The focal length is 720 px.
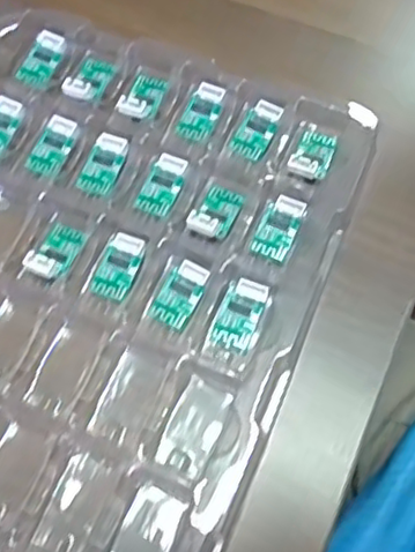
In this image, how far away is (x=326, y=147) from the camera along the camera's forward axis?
336 millimetres

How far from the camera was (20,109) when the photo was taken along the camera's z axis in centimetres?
34.6

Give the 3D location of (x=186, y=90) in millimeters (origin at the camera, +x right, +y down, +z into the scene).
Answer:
(-10, -92, 348)

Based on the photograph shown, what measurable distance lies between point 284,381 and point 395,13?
0.206 meters

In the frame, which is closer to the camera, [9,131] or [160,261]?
[160,261]

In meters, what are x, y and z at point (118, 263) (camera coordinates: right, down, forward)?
(-0.039, -0.006, 0.319)

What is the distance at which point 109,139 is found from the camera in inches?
13.30

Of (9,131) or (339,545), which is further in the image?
(339,545)

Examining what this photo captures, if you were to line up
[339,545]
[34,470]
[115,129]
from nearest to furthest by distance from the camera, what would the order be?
[34,470]
[115,129]
[339,545]

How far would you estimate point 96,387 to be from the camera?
0.946 ft

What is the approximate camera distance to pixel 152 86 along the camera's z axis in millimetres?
354

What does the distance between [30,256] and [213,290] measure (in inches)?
3.26

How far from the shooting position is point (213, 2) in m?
0.379

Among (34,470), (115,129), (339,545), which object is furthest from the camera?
(339,545)

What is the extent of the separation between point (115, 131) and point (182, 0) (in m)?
0.095

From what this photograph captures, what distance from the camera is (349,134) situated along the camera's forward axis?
31.7 centimetres

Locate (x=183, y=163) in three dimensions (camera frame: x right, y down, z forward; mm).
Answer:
(-11, -53, 329)

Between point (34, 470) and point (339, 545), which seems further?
point (339, 545)

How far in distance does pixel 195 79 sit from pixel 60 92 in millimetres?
67

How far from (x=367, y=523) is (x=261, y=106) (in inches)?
8.63

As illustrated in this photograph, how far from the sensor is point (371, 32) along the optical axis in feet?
1.204

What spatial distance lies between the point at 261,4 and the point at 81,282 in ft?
0.605

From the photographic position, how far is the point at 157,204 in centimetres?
33.1
